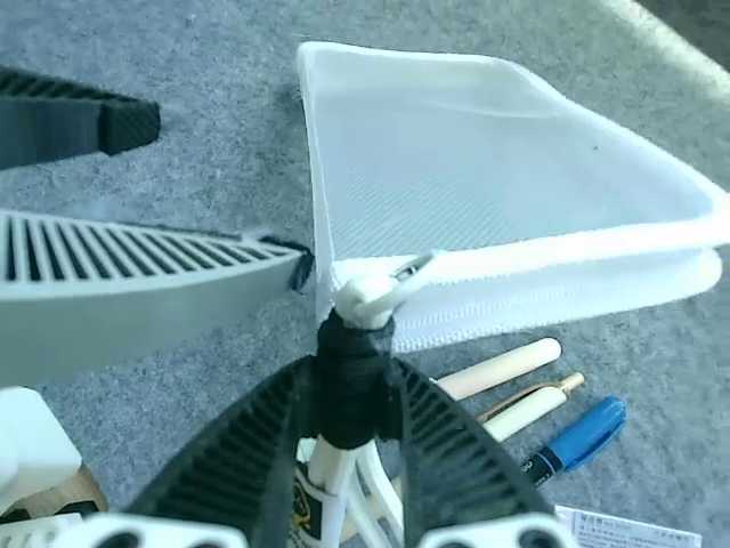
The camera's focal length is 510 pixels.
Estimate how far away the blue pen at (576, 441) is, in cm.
22.8
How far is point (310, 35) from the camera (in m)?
0.321
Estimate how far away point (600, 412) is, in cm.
22.9
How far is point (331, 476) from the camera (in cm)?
12.5
